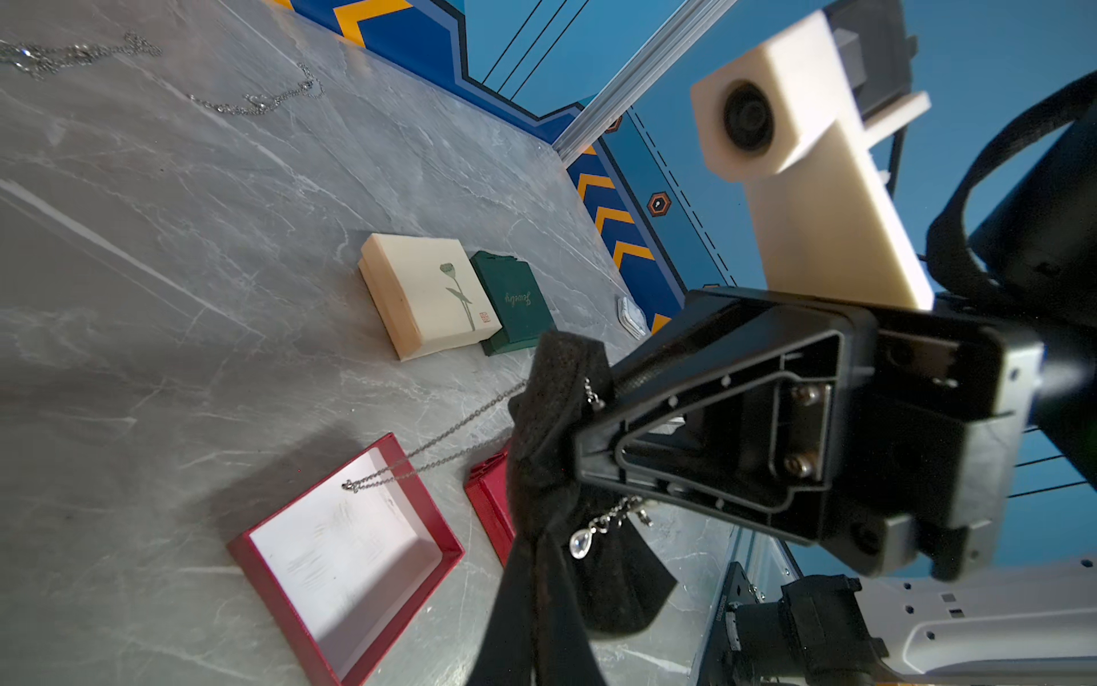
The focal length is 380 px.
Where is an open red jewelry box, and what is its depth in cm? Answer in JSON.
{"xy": [278, 593], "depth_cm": 16.8}
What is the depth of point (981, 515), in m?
0.095
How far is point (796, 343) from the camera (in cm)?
10.3
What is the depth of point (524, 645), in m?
0.063
